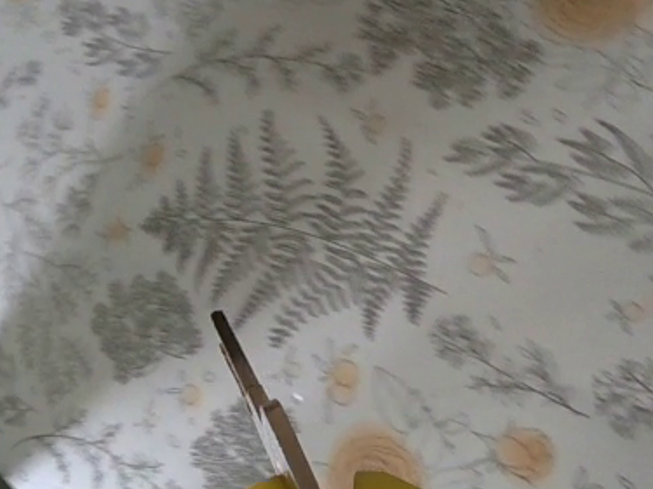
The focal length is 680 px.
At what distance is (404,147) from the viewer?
10.50 inches

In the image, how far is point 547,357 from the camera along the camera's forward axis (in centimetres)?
22.5

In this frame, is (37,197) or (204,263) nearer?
(204,263)

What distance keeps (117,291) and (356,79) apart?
0.159m

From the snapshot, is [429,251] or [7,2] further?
[7,2]

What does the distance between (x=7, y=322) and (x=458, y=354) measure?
0.885 feet

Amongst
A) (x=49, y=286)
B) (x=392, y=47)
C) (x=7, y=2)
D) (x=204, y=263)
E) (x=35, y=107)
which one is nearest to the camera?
(x=392, y=47)

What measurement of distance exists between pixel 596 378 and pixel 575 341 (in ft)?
0.043

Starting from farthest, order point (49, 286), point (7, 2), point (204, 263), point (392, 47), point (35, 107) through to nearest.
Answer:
point (7, 2), point (35, 107), point (49, 286), point (204, 263), point (392, 47)

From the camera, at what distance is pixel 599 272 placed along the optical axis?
22.1 cm

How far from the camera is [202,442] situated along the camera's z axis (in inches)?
11.61

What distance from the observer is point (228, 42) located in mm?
328

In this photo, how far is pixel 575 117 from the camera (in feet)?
0.768

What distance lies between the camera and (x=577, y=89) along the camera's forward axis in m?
0.235

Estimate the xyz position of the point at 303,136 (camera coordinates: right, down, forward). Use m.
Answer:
(-0.010, -0.046, 0.294)

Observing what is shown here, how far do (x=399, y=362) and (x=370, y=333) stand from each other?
17 mm

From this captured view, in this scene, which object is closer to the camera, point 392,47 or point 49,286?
point 392,47

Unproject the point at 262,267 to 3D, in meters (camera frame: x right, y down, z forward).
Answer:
(-0.028, 0.010, 0.294)

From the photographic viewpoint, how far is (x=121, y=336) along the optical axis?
333mm

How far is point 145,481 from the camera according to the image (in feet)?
1.013

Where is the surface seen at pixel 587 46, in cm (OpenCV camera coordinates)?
(9.0, -6.8, 23.6)

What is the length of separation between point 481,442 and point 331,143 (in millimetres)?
133

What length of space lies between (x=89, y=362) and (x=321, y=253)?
5.73 inches
